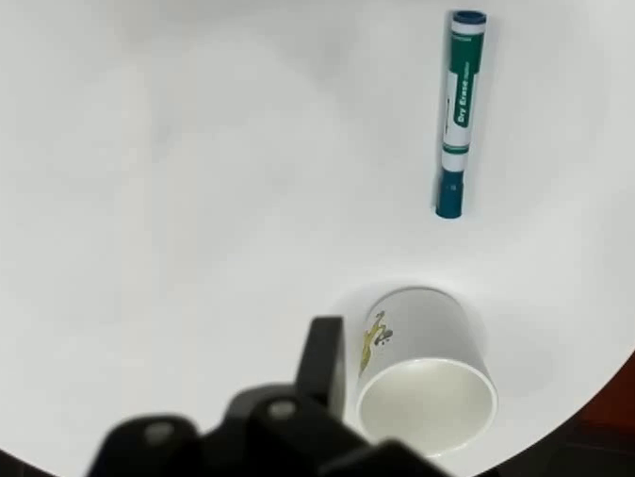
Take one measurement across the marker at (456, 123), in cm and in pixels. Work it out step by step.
Real span ≈ 13.2 cm
Endpoints: (446, 218), (470, 10)
Span in the image = √((470 − 446)² + (218 − 10)²) = 209 px
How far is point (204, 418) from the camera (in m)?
0.57
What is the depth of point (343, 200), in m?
0.46
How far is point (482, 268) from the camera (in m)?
0.50
